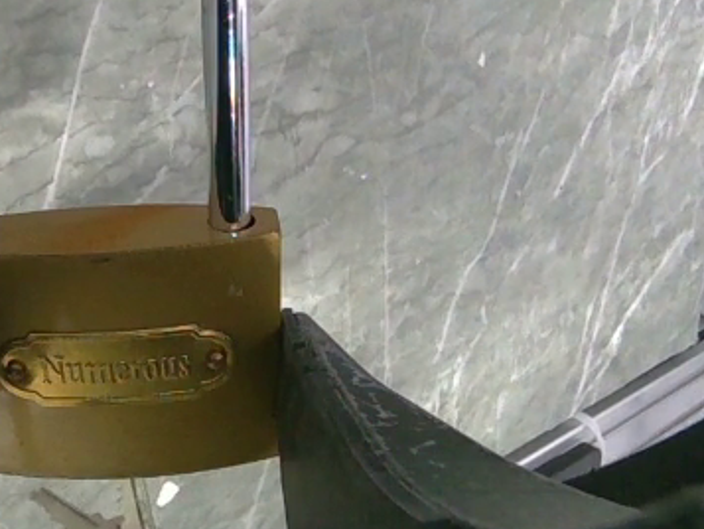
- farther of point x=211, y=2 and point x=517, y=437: point x=517, y=437
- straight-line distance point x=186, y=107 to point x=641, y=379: 40.9 centimeters
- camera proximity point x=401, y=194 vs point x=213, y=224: point x=213, y=224
